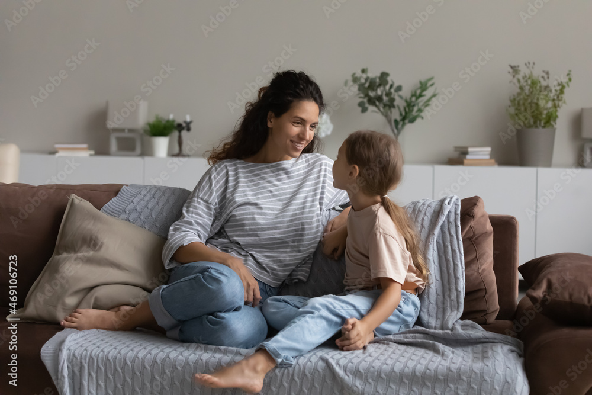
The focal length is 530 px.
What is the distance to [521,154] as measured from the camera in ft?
12.0

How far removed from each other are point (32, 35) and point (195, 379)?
3.78 meters

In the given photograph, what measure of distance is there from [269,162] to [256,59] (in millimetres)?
2219

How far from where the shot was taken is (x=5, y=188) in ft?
6.55

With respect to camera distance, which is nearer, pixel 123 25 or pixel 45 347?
pixel 45 347

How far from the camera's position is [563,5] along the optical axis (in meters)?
3.75

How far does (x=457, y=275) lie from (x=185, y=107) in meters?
2.97

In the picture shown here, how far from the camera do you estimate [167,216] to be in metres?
1.97

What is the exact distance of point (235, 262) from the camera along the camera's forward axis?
170 cm

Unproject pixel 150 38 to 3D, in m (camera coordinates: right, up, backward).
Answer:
(-1.11, 1.21, -4.08)

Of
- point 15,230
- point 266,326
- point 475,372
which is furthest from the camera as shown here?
point 15,230

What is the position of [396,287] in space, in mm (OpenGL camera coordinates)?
(288, -257, -1522)

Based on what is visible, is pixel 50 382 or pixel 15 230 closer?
pixel 50 382

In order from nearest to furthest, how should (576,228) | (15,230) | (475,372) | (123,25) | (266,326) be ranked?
(475,372) < (266,326) < (15,230) < (576,228) < (123,25)

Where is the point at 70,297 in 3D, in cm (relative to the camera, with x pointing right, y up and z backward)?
(-72, -32, -171)

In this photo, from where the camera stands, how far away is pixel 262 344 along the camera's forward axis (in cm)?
137

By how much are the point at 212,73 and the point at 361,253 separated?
2778mm

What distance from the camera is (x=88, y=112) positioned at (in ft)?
13.8

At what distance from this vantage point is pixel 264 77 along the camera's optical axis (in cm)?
402

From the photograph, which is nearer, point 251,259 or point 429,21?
point 251,259

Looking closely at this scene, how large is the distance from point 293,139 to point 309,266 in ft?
1.49

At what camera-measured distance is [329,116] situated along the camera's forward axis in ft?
13.0

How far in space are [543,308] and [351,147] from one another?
71 centimetres
